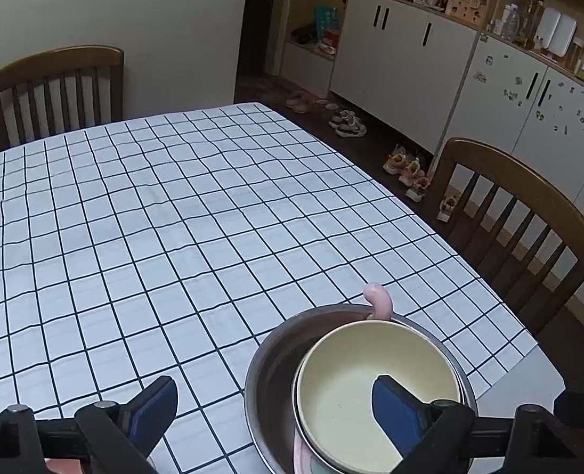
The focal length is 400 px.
- Camera-to-spot at pixel column 467, row 88 range?
- Roughly 1.886 m.
- What's the camera's distance to the spot at pixel column 348, row 290?
- Roughly 0.438 m.
- Give the depth of the spot at pixel column 90, row 328 relative to the camera.
- Roughly 0.340 m.
- need distance the spot at pixel column 467, row 88 to the spot at pixel column 24, row 313
- Roughly 2.155 m.
